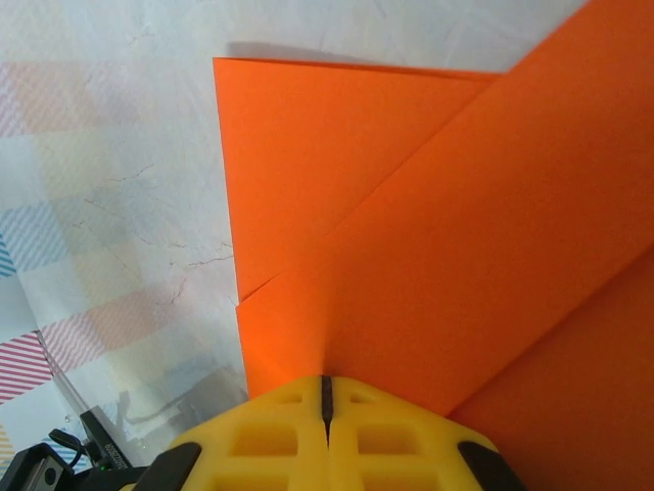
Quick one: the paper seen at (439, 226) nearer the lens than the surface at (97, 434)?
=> Yep.
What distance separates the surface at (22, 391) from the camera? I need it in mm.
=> Around 566 millimeters.
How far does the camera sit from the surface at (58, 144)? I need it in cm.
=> Approximately 18.6 centimeters.
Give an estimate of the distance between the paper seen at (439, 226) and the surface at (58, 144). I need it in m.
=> Approximately 0.195 meters.
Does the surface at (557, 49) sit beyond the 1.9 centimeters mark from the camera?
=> Yep.
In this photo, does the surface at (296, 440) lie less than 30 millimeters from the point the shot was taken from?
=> Nope.
